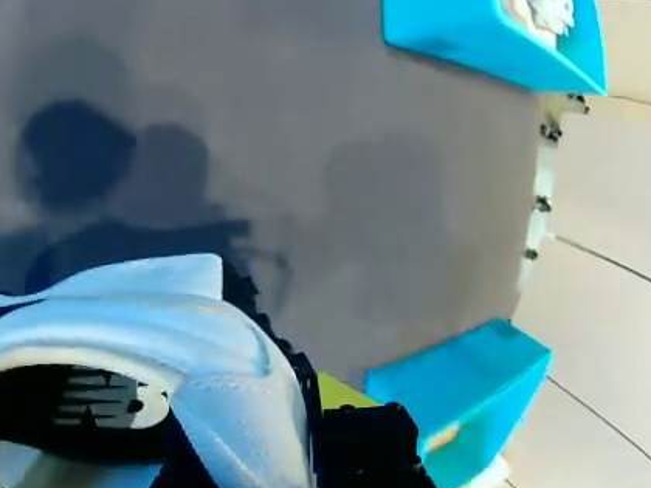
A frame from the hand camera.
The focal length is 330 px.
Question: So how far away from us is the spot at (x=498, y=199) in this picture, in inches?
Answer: I'd estimate 17.2 in.

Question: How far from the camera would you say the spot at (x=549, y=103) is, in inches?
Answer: Maybe 64.5 in.

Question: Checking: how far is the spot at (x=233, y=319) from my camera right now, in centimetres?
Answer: I'd estimate 9.2 cm.

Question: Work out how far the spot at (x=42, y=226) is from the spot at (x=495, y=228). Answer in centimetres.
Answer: Approximately 56.0 cm.

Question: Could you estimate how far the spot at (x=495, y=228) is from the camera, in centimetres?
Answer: Around 45.3 cm.

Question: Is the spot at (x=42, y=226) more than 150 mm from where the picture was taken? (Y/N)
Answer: Y

